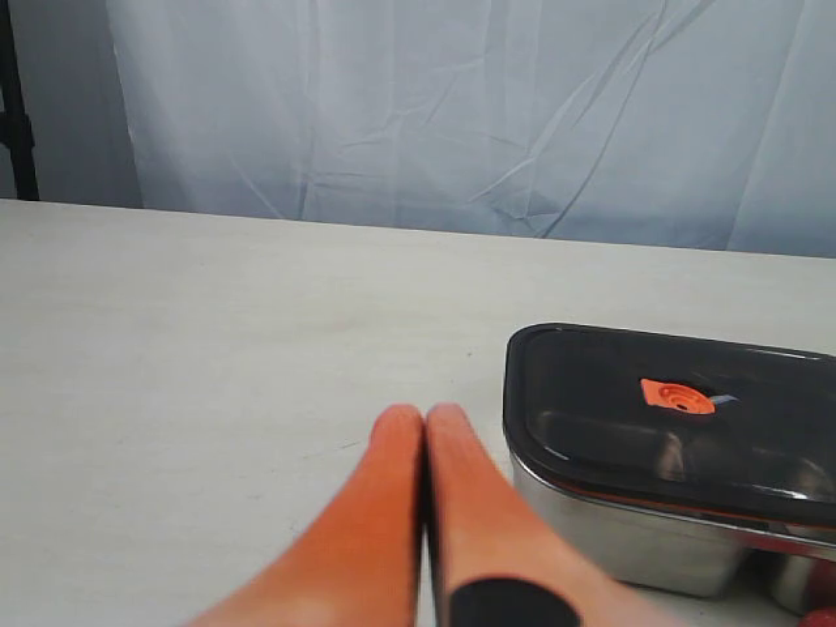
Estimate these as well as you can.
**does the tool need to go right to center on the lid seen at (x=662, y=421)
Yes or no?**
yes

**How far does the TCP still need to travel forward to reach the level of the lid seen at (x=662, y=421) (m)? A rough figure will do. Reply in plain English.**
The axial distance from the jaws to the lid seen at (x=662, y=421) is 0.18m.

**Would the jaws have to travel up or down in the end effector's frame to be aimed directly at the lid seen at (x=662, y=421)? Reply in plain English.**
To aim directly at the lid seen at (x=662, y=421), the end effector must shift, in its own frame, down.

